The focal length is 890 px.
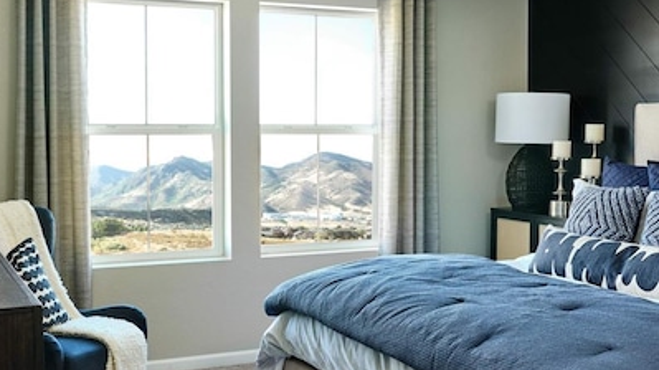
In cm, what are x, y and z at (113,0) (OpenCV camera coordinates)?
(-121, -103, 499)

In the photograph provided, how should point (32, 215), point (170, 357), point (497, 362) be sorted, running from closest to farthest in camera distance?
point (497, 362) < point (32, 215) < point (170, 357)

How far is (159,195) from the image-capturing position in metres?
5.18

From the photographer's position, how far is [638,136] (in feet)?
16.5

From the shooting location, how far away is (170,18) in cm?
515

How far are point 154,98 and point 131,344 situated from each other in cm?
169

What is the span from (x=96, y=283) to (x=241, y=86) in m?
1.38

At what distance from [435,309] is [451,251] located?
2830mm

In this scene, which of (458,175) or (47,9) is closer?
(47,9)

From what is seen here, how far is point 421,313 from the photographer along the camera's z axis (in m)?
3.09

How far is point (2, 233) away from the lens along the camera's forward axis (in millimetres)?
4114

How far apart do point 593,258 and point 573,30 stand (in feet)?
7.77

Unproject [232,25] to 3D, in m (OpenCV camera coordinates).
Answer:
(-0.56, -0.92, 5.16)

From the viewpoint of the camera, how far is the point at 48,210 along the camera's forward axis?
4395 mm

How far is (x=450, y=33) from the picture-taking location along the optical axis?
18.9 feet

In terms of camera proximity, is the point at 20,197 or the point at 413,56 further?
the point at 413,56

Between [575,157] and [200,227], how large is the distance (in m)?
2.42

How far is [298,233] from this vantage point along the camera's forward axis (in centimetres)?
554

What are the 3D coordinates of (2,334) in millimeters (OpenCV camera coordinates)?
(-601, 275, 1644)

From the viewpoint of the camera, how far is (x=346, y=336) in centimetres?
342

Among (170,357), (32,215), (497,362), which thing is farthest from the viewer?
(170,357)

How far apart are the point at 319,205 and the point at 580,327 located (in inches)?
117

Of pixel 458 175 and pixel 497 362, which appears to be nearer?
pixel 497 362
